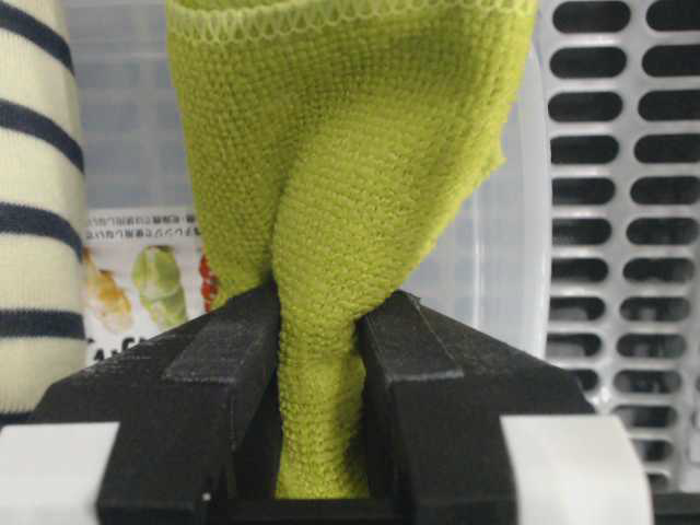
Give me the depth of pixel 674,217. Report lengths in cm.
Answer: That's 17 centimeters.
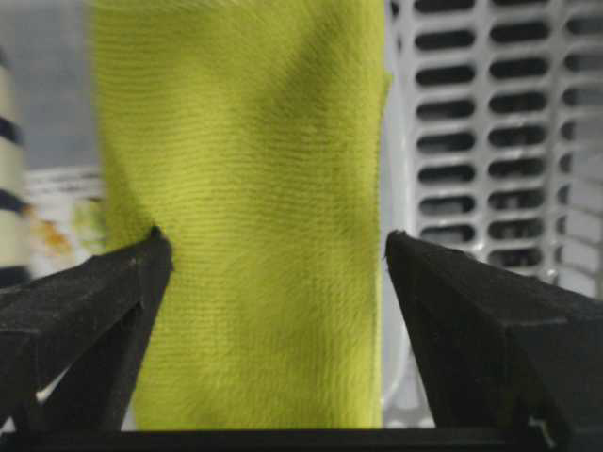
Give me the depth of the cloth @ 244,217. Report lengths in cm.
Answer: That's 15 centimeters.
